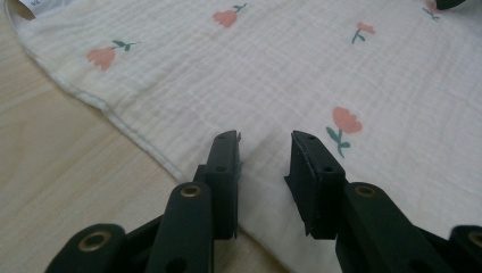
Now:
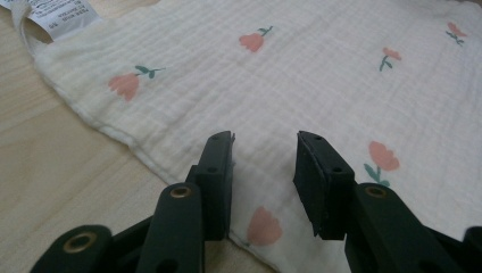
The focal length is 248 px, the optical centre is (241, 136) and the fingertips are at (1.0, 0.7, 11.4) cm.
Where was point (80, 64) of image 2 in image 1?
[60, 38]
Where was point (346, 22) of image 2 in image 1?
out of view
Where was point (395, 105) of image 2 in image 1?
[363, 74]
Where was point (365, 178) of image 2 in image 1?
[326, 142]
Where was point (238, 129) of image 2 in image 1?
[207, 95]
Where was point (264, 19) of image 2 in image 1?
out of view
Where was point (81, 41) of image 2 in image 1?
[62, 18]
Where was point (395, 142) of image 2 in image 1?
[359, 108]
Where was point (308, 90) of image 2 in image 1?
[277, 60]
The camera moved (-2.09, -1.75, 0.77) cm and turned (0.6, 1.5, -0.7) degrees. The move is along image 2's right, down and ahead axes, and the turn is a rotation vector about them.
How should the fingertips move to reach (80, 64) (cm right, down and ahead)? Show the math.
Same point in image 1: (60, 38)
Lens distortion: small
Corrected for the turn = (60, 38) rotated by (-0.6, -1.5, 0.7) degrees = (52, 37)
Disparity in x = 52 − 80 = -28 px
Pixels from centre = 52 − 241 = -189 px
Depth = (focal length × move right − pixels from centre × move ahead) / disparity = (248 × (-2.09) − (-189) × 0.77) / (-28) = (-518.32 − (-145.53)) / (-28) = -372.79 / (-28) = 13.3 cm
Right of the camera = (x − centre x) × depth / focal length = (80 − 241) × 13.3 / 248 = -8.6 cm
Down from the camera = (y − centre y) × depth / focal length = (64 − 136) × 13.3 / 248 = -3.9 cm
From the fingertips = (right, down, depth) − fingertips = (-8.6, -3.9, 13.3) − (1.0, 0.7, 11.4) = (-9.6, -4.6, 1.9) cm
Would closing now pinch that exact spot? no
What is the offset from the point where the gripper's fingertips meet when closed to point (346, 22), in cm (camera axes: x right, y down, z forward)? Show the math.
Same point in image 1: out of view, so can't triangulate
Depth by eye ≈ 18.7 cm
Right of the camera = (x − centre x) × depth / focal length = (346 − 241) × 18.7 / 248 = 7.9 cm
Down from the camera = (y − centre y) × depth / focal length = (22 − 136) × 18.7 / 248 = -8.6 cm
From the fingertips = (right, down, depth) − fingertips = (7.9, -8.6, 18.7) − (1.0, 0.7, 11.4) = (6.9, -9.3, 7.3) cm
Would closing now pinch that exact spot? no
